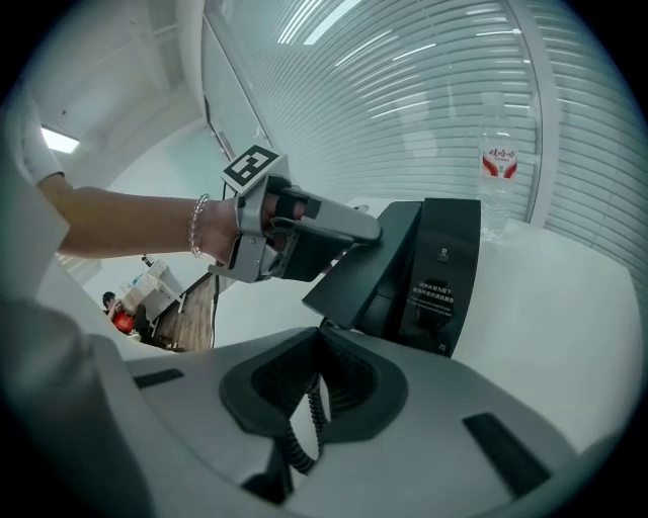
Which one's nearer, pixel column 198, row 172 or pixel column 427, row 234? Pixel column 427, row 234, it seems.
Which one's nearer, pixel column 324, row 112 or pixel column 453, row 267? Pixel column 453, row 267, it seems.
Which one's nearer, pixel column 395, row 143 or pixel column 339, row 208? Pixel column 339, row 208, it seems.
